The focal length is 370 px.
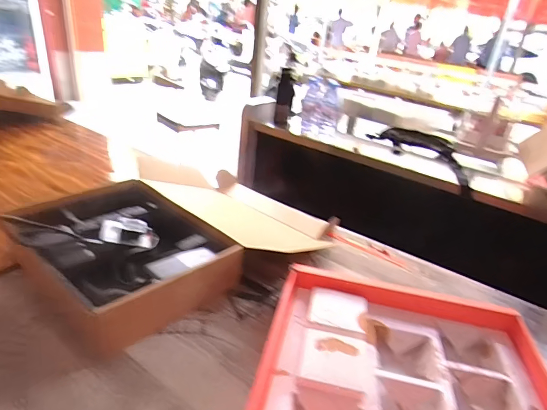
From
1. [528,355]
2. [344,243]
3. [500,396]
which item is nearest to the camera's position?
[500,396]

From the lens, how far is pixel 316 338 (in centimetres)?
51.6

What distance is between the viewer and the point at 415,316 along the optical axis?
60.5 centimetres

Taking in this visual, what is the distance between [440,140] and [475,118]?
0.203m

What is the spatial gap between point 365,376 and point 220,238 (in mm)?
339

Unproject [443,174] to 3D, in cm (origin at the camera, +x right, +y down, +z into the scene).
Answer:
(52.6, -9.4, 112.8)

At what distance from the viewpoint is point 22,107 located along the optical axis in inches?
53.68

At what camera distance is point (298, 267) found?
64.8cm

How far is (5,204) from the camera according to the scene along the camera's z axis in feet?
2.787

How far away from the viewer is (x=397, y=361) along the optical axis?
56.1cm

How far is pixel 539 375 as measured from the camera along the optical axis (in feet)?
1.616

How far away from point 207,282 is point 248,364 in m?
0.143

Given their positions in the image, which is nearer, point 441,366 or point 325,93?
point 441,366

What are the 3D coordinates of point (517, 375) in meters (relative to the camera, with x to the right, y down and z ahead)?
(0.343, 0.240, 0.509)

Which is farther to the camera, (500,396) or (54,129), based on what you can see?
(54,129)

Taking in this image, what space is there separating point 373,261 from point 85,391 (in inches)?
23.02

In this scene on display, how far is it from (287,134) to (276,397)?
112.0 cm

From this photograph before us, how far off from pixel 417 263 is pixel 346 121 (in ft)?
5.182

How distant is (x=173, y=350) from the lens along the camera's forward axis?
1.804ft

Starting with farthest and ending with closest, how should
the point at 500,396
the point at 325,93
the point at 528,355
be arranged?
the point at 325,93
the point at 528,355
the point at 500,396

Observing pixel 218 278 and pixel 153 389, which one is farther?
pixel 218 278

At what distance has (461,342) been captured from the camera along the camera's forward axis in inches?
23.24

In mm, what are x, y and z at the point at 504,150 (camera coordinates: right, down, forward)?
(801, -189, 1256)
